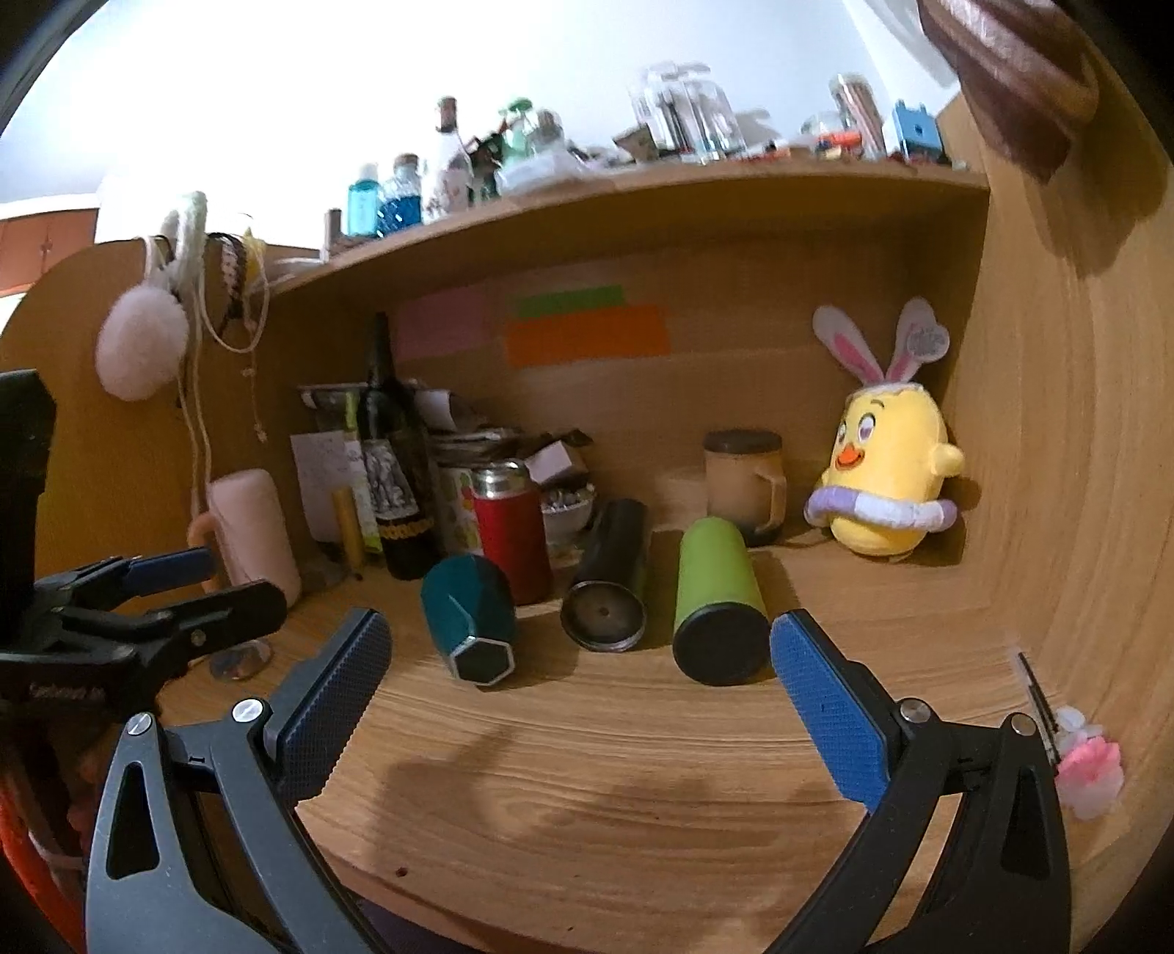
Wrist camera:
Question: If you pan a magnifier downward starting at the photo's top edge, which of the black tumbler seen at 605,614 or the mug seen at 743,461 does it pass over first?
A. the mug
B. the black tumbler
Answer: A

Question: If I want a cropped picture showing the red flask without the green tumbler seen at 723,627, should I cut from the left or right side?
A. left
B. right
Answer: B

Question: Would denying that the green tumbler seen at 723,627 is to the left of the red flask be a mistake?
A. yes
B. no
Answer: B

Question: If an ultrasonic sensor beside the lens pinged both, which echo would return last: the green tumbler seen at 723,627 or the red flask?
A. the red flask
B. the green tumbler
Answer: A

